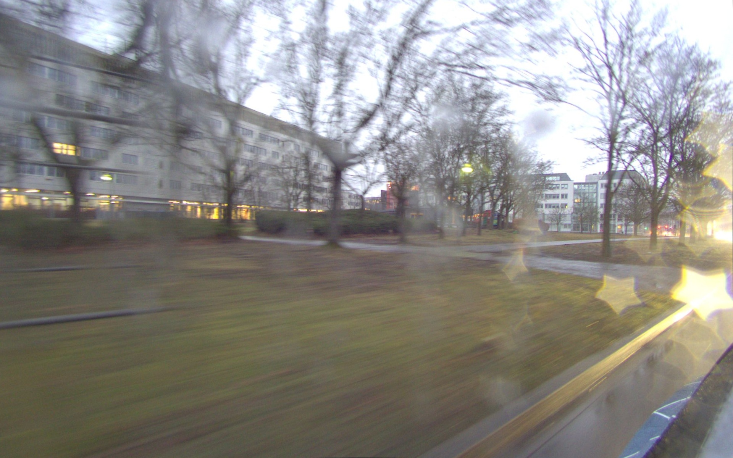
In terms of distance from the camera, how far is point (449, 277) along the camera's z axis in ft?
28.8

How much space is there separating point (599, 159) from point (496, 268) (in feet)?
54.4

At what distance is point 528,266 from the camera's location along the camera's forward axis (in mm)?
11900

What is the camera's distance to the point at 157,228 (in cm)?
1526

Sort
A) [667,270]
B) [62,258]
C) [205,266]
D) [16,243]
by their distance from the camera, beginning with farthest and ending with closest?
1. [667,270]
2. [16,243]
3. [62,258]
4. [205,266]

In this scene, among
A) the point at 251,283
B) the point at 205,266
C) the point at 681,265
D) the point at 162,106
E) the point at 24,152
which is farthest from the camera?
the point at 24,152

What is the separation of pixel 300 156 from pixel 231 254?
58.4 ft

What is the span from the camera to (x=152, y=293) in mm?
6178

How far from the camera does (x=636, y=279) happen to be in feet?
35.9

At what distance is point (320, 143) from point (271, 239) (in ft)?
29.2

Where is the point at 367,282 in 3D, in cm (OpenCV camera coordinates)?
(13, 115, 778)

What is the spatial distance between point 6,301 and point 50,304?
0.87 meters

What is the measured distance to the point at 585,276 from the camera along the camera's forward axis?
10476mm

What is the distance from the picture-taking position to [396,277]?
28.0 feet

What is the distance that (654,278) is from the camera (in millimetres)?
11184

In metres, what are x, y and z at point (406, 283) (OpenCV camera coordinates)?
(0.92, 1.16, 7.70)

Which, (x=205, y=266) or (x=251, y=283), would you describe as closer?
(x=251, y=283)

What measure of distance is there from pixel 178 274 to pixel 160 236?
27.6ft

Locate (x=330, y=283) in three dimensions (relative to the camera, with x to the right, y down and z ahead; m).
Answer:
(-0.62, 1.13, 7.52)

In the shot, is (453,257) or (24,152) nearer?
(453,257)

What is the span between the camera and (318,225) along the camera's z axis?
24.3 metres

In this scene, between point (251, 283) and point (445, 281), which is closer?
point (251, 283)

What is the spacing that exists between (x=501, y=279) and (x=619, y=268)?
680 centimetres
